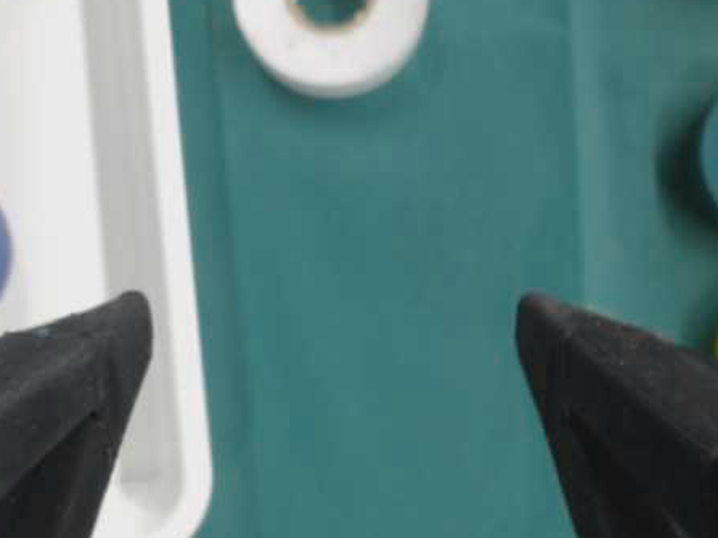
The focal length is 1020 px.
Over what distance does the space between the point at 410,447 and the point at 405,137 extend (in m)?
0.12

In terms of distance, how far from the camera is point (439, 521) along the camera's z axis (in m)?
0.40

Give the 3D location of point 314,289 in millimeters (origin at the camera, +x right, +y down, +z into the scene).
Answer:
(-18, 8, 410)

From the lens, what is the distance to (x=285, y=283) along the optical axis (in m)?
0.41

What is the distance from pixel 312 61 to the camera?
0.40 meters

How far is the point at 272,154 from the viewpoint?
416 millimetres

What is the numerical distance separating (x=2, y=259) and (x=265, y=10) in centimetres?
14.3

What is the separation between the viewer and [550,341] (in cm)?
14.7

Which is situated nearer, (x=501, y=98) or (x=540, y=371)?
(x=540, y=371)

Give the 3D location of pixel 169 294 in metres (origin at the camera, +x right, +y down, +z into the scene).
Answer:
(-0.069, 0.009, 0.368)

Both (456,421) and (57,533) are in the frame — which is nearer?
(57,533)

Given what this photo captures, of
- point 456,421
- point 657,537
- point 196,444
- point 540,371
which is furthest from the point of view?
point 456,421

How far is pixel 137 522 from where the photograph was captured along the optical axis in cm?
37.4

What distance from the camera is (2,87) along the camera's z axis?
417mm

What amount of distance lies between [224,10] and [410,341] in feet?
0.51

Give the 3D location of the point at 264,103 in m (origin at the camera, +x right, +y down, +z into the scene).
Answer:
(-0.039, -0.068, 0.418)

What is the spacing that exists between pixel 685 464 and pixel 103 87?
0.36 metres

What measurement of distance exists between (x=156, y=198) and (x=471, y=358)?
0.14m

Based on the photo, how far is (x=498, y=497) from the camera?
1.317 ft

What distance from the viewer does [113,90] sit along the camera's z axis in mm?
416

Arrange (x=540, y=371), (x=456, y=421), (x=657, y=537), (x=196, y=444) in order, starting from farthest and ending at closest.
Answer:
(x=456, y=421)
(x=196, y=444)
(x=540, y=371)
(x=657, y=537)

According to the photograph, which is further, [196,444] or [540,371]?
[196,444]

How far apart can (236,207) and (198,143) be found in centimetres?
3.1
